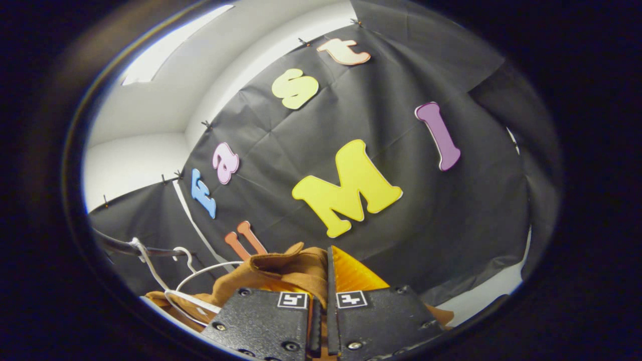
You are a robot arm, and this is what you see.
Q: Give an estimate of the distance between the spot at pixel 413,169 and the spot at pixel 322,289. Give it in centimeters. Just the number.
A: 58.4
Q: How far away does the brown garment at 281,271 sit from the point where this was shot in centimeters? Just the number.
A: 10.1
Q: What is the distance between the camera and the spot at pixel 322,289 in centimeters? Just the number.
A: 7.3
Q: Checking: how far is the spot at pixel 331,164 from my camera right now in centimeters? Just the number.
A: 60.6
Q: Could you estimate how far the spot at pixel 358,169 is from the camera in centimeters? Just the number.
A: 58.0
Q: Figure out whether the spot at pixel 245,172 or the spot at pixel 413,169 is nearer the camera.
A: spot at pixel 413,169
Q: What is the true 3D distance from the spot at pixel 431,188 to the brown garment at 281,271 in centimeters? Just the number.
A: 62.2
Q: Guess how far the spot at pixel 274,280 is from the lens. Give it in centimeters. Just the number.
A: 8.0
